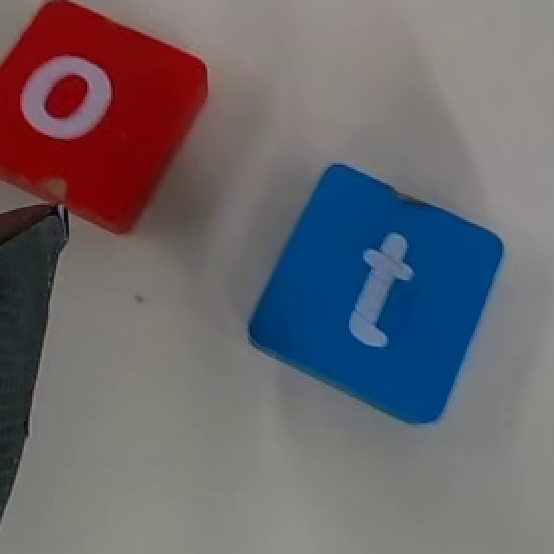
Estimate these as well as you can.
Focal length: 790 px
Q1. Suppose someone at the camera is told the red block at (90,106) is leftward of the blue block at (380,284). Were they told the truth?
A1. Yes

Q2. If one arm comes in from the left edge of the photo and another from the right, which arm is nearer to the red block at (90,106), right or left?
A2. Left

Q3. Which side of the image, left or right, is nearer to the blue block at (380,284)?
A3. Right

